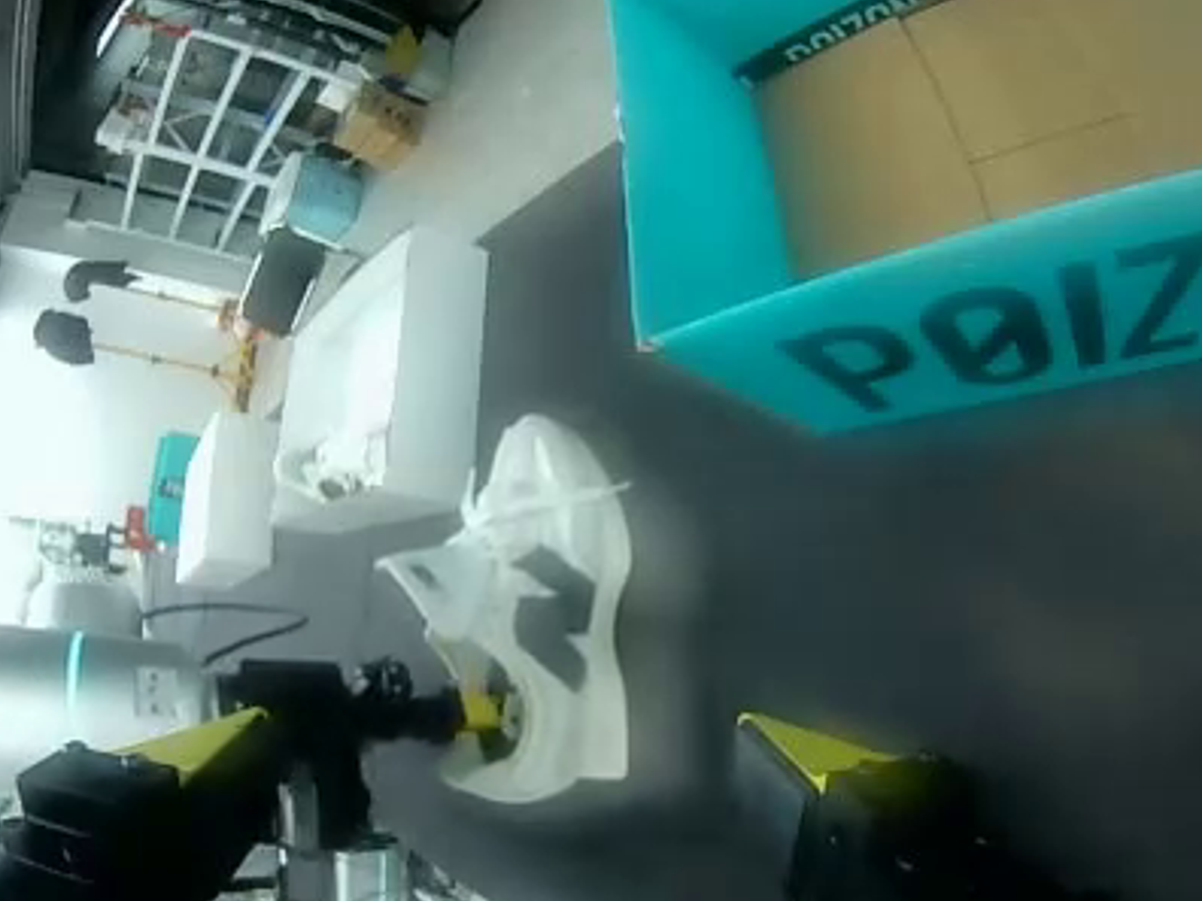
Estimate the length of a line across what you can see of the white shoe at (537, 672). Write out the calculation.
Physical size ≈ 23.0 cm
Edges: (488, 480), (568, 788)
Size in pixels = √((568 - 488)² + (788 - 480)²) = 318 px
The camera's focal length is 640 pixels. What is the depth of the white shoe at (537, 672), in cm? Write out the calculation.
Depth = focal length · physical size / size in pixels = 640 · 23.0 / 318 = 46.3 cm
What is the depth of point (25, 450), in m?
3.515
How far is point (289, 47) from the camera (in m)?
2.548
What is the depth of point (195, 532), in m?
1.231
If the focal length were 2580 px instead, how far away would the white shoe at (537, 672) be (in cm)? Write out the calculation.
Depth = focal length · physical size / size in pixels = 2580 · 23.0 / 318 = 186.6 cm
